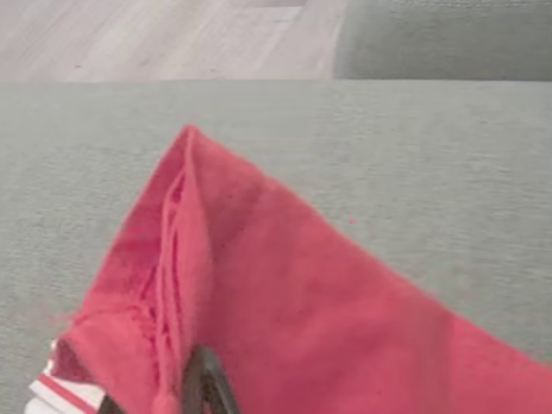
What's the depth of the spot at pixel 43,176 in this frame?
34.4 centimeters
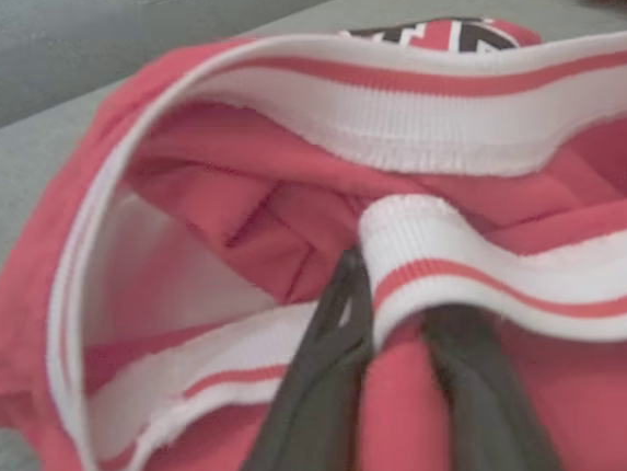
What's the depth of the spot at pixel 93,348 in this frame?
10.6 centimeters
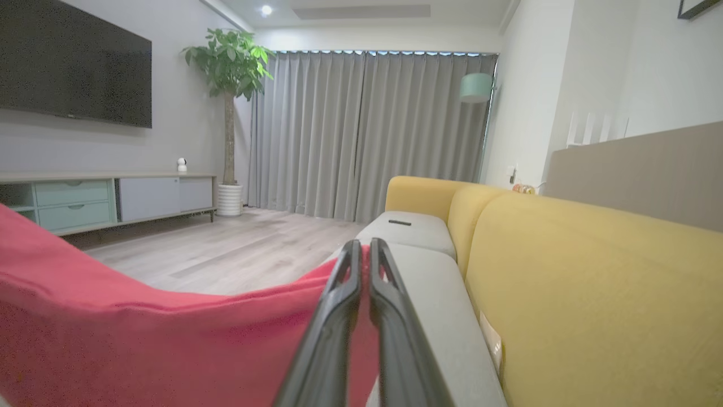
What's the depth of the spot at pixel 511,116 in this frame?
216.5 centimeters
